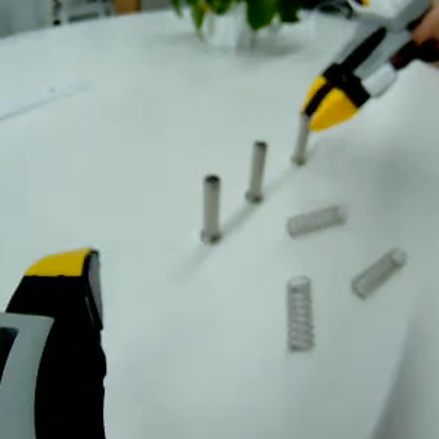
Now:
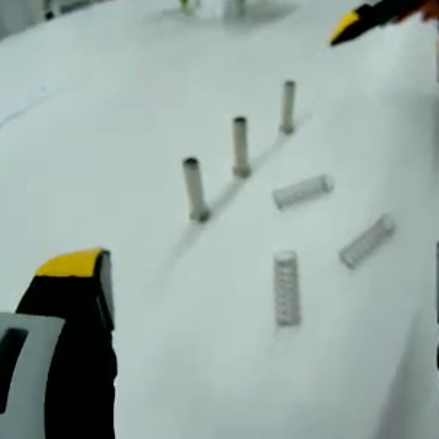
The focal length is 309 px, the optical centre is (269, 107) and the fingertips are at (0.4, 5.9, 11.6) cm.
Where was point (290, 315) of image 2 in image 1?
[302, 340]
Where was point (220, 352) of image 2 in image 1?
[229, 373]
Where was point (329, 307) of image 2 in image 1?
[340, 334]
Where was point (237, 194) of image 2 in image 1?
[249, 218]
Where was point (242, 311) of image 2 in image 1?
[253, 334]
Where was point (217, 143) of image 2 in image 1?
[230, 166]
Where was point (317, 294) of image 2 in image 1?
[329, 321]
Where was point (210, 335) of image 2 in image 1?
[219, 355]
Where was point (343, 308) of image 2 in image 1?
[354, 336]
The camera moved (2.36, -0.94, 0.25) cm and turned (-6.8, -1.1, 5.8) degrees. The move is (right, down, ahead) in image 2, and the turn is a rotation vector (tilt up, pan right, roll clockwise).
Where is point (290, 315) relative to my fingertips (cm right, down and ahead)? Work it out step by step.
Same point in image 1: (302, 340)
Lens distortion: too large to triangulate
Estimated depth ≈ 16.1 cm
Right of the camera ≈ 1.3 cm
Down from the camera ≈ 13.0 cm
Offset = (right, down, depth) − fingertips = (1.3, 13.0, 16.1) − (0.4, 5.9, 11.6) = (0.9, 7.1, 4.5) cm
If I closed now, would that point be between the fingertips? no
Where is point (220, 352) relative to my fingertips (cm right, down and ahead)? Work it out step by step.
Same point in image 1: (229, 373)
Lens distortion: too large to triangulate
Estimated depth ≈ 13.6 cm
Right of the camera ≈ -2.8 cm
Down from the camera ≈ 14.2 cm
Offset = (right, down, depth) − fingertips = (-2.8, 14.2, 13.6) − (0.4, 5.9, 11.6) = (-3.2, 8.3, 2.0) cm
If I closed now, would that point be between the fingertips? no
